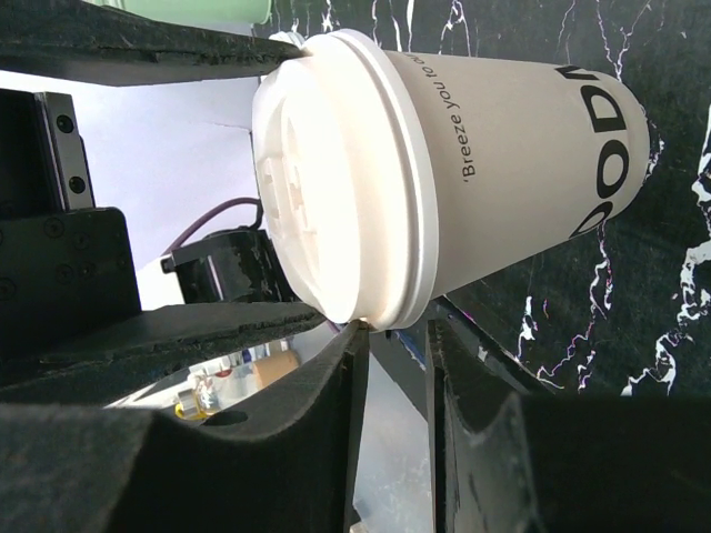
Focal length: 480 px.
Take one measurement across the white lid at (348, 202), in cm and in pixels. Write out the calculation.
Actual span ≈ 7.8 cm
Opposite edges: (321, 36), (369, 323)
Span in pixels = √((369 − 321)² + (323 − 36)²) = 291 px
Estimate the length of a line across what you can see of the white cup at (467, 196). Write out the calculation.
Actual span ≈ 12.0 cm
Opposite edges: (256, 162), (605, 219)
Span in pixels = √((605 − 256)² + (219 − 162)²) = 354 px
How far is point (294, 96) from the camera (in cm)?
12.9
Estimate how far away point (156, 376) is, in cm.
13.6
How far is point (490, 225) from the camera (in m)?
0.129
